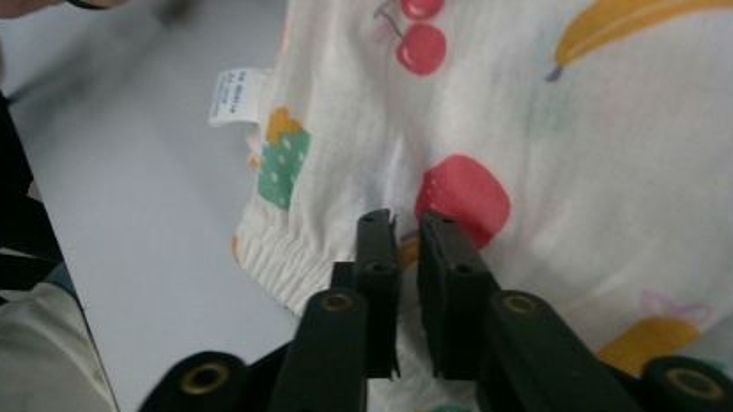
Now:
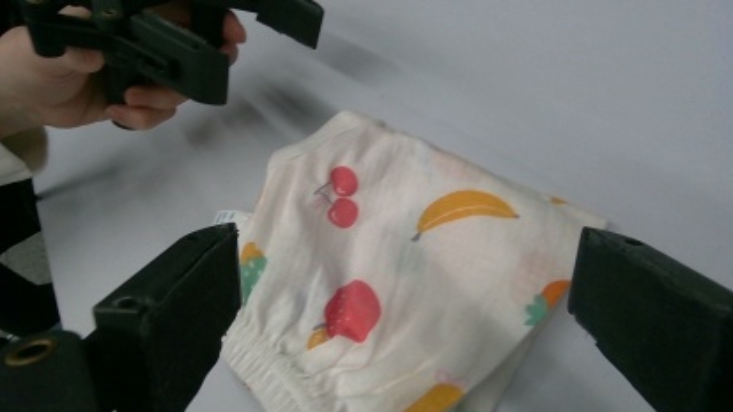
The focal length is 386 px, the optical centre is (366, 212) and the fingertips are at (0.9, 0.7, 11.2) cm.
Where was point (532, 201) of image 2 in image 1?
out of view
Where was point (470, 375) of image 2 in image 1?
[713, 301]
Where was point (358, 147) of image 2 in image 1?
out of view
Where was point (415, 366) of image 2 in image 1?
[590, 287]
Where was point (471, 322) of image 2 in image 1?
[698, 207]
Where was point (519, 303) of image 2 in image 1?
out of view
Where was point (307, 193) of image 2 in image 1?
[363, 15]
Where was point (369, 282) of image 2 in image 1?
[477, 156]
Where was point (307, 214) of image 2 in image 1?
[366, 52]
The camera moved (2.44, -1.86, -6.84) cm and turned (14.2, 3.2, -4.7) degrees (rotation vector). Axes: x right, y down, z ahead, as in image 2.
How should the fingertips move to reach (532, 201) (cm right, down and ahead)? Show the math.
In image 1: out of view, so can't triangulate
Depth ≈ 17.0 cm
Right of the camera = (x − centre x) × depth / focal length = (532 − 366) × 17.0 / 386 = 7.3 cm
Down from the camera = (y − centre y) × depth / focal length = (201 − 212) × 17.0 / 386 = -0.5 cm
From the fingertips = (right, down, depth) − fingertips = (7.3, -0.5, 17.0) − (0.9, 0.7, 11.2) = (6.4, -1.2, 5.8) cm
Would closing now pinch that exact spot? no
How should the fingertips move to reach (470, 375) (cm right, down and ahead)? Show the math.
In image 1: (713, 301)
Lens distortion: small
With the camera's turn undone = (713, 301) rotated by (-14.2, -3.2, 4.7) degrees = (695, 433)
Shift in x = 695 − 470 = 225 px
Pixels from centre = 695 − 366 = 329 px
Depth = (focal length × move right − pixels from centre × move ahead) / shift = (386 × 2.44 − 329 × (-6.84)) / 225 = (941.84 − (-2250.36)) / 225 = 3192.2 / 225 = 14.2 cm
Right of the camera = (x − centre x) × depth / focal length = (470 − 366) × 14.2 / 386 = 3.8 cm
Down from the camera = (y − centre y) × depth / focal length = (375 − 212) × 14.2 / 386 = 6.0 cm
From the fingertips = (right, down, depth) − fingertips = (3.8, 6.0, 14.2) − (0.9, 0.7, 11.2) = (2.9, 5.3, 3.0) cm
Would closing now pinch that exact spot? no
